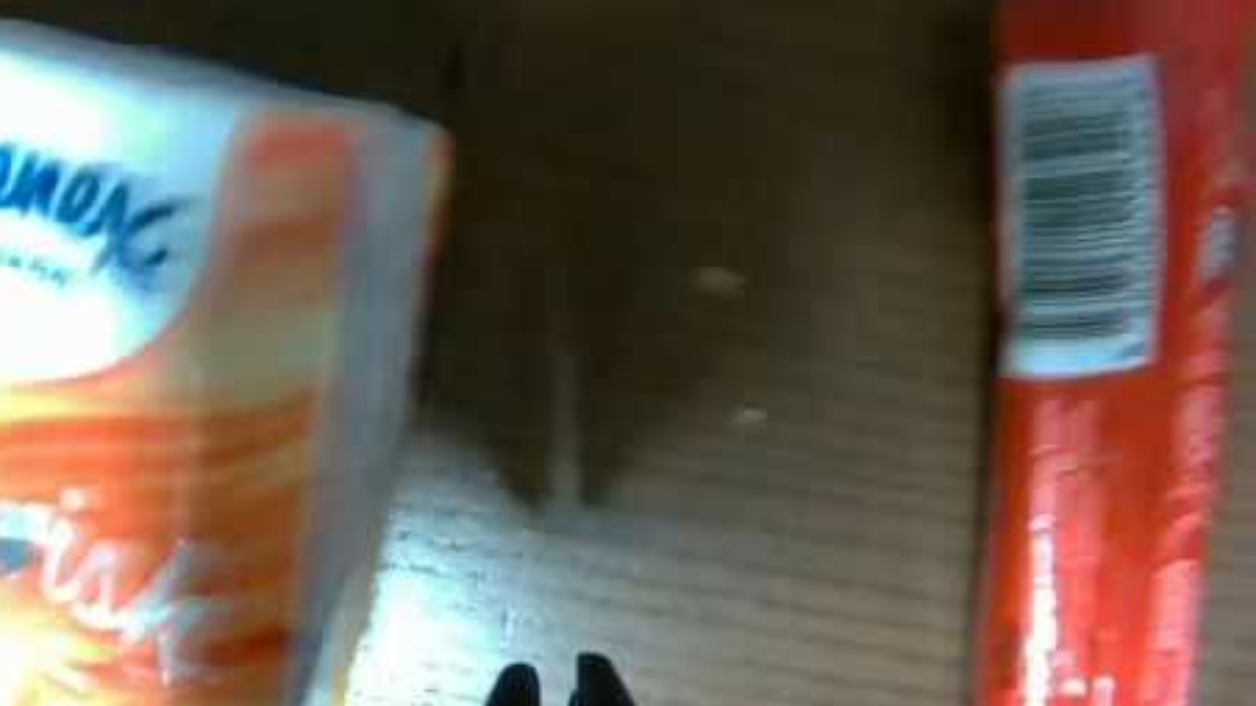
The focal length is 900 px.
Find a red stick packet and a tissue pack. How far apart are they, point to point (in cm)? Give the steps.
Red stick packet: pixel (1101, 440), depth ≈ 10.2 cm
Tissue pack: pixel (73, 440), depth ≈ 7.3 cm
Offset in the image plane ≈ 10.2 cm
Depth offset = 10.2 − 7.3 = 2.9 cm
Total distance = √(offset in the image plane² + depth offset²) = √(10.2² + 2.9²) = 10.6 cm
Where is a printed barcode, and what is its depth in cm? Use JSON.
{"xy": [1079, 218], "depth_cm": 9.5}
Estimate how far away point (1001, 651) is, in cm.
11.4
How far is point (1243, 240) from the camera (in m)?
0.107
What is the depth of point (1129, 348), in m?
0.098
